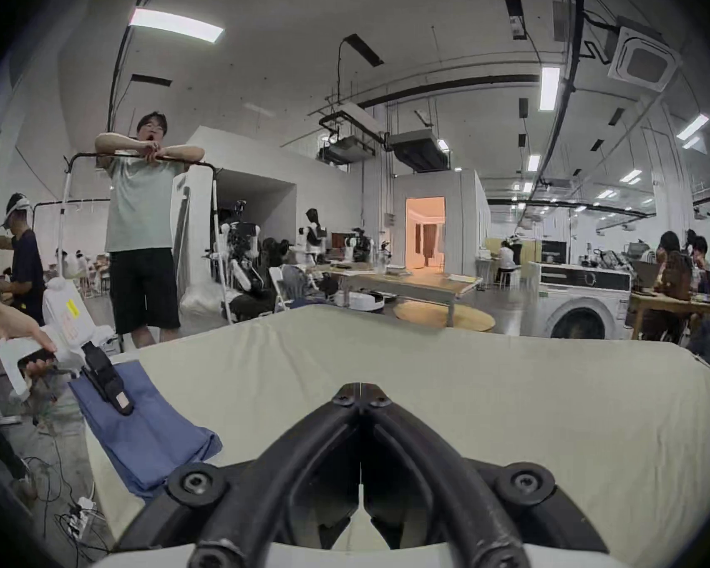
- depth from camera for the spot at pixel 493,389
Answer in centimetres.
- about 45 cm
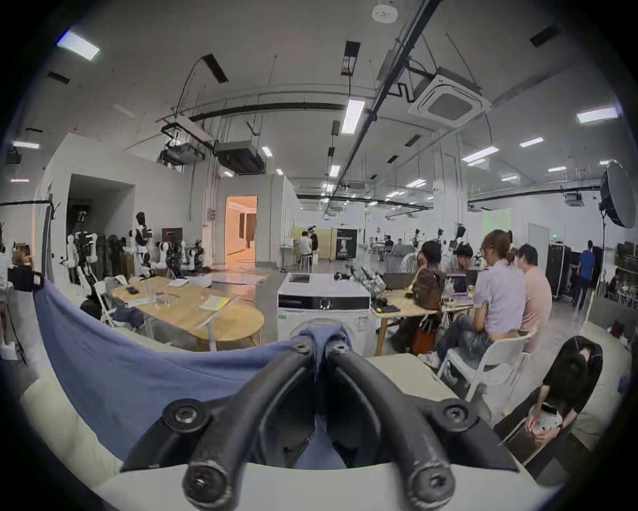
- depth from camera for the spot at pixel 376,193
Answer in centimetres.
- about 808 cm
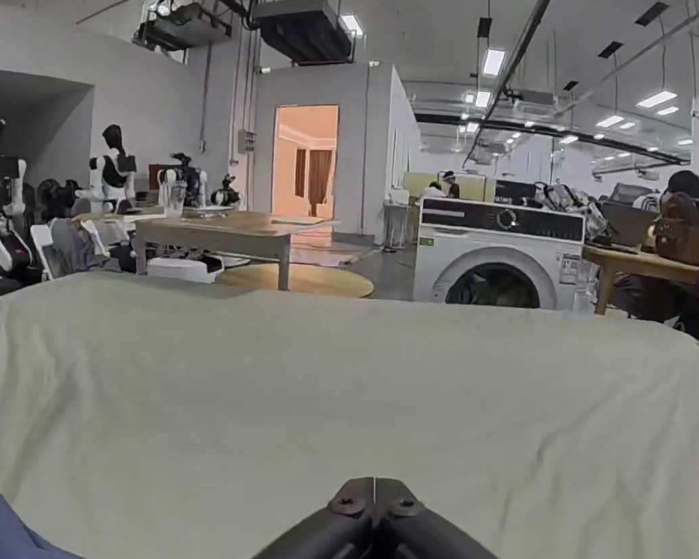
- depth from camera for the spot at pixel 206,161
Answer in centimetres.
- about 578 cm
